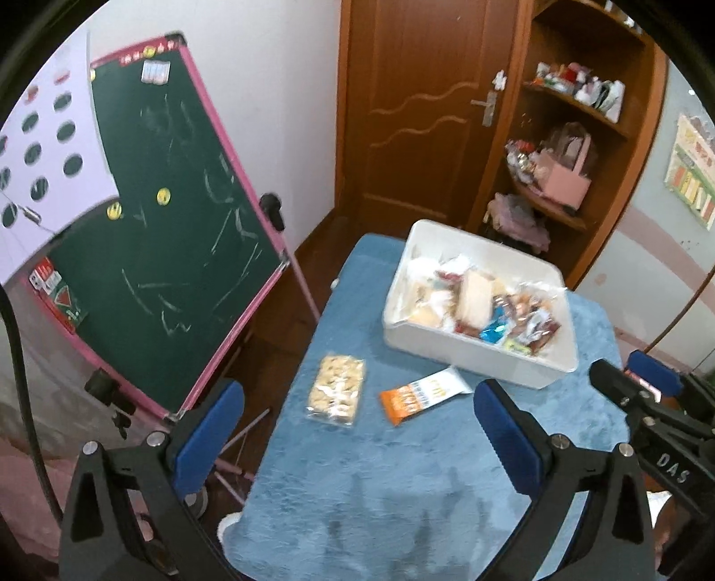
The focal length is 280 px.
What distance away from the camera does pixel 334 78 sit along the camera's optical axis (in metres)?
1.093

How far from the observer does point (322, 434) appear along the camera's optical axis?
333 mm

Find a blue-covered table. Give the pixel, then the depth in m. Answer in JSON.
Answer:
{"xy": [402, 483], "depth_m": 0.293}

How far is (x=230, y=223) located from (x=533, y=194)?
1004mm

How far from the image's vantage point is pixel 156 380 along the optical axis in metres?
0.411

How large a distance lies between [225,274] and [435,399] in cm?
48.7

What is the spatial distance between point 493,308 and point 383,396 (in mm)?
232

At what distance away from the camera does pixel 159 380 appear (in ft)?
1.368

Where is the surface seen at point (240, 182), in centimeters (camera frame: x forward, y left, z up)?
(55.6, 26.6, 27.9)

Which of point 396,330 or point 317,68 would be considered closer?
point 396,330

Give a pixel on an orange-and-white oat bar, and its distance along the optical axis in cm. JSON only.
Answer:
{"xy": [422, 394], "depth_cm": 35.6}

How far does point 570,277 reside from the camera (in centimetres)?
81.9

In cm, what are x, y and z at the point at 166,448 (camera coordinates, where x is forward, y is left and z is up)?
(6.1, 5.8, -4.5)

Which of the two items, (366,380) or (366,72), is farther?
(366,72)

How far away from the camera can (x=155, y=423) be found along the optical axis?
38.3 centimetres

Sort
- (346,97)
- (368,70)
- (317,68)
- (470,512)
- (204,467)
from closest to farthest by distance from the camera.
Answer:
(204,467) < (470,512) < (317,68) < (368,70) < (346,97)

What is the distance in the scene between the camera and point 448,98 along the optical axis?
1046mm

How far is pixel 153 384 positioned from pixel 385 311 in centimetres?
45.1

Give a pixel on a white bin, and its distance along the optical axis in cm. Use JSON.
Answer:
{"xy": [469, 355], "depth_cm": 36.4}

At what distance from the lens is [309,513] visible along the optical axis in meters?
0.262
